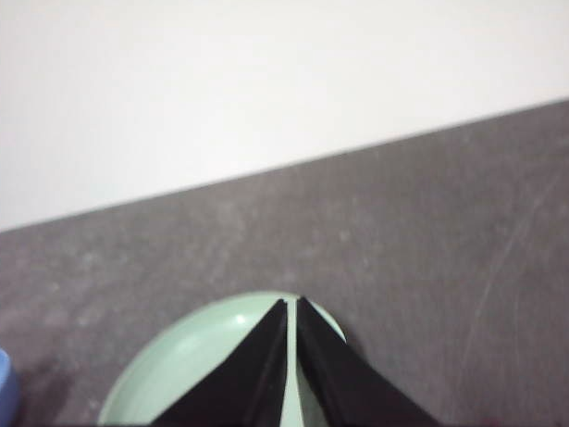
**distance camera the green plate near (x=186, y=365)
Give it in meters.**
0.381 m

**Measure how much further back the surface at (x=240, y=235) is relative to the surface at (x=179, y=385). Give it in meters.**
0.217 m

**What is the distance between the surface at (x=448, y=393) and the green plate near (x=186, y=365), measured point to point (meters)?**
0.223 m

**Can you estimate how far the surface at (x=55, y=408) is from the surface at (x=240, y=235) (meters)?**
0.285 m

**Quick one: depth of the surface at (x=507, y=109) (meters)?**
0.691 m

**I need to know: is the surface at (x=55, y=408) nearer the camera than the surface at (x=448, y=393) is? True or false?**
false

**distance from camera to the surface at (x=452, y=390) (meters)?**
0.287 m

